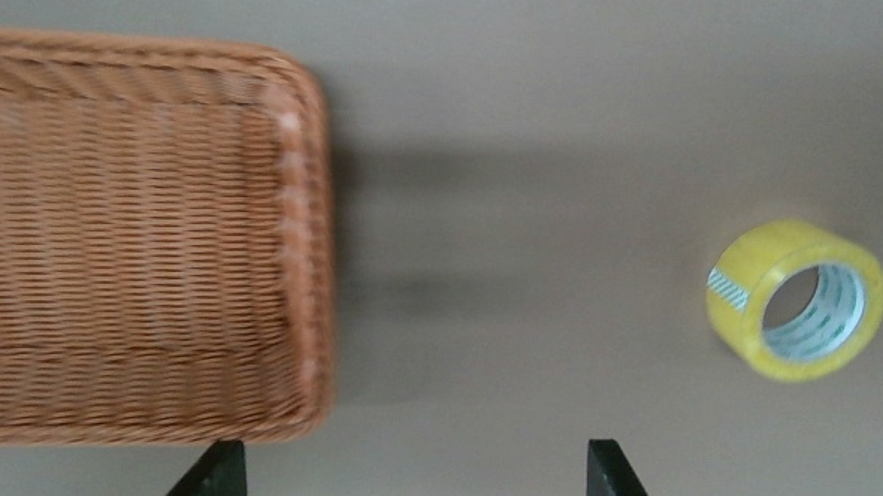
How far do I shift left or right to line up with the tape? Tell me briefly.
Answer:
28.9 centimeters right, approximately.
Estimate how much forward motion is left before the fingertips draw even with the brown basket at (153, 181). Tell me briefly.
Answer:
Close to 20.4 centimeters.
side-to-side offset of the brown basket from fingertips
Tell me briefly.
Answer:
It comes to 17.9 centimeters left.
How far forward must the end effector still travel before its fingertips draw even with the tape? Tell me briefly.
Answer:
Around 25.5 centimeters forward.
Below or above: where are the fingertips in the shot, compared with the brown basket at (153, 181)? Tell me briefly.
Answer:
The fingertips appear below the brown basket at (153, 181) in the shot.
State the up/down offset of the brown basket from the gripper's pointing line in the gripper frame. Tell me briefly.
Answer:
It's 7.7 centimeters up.
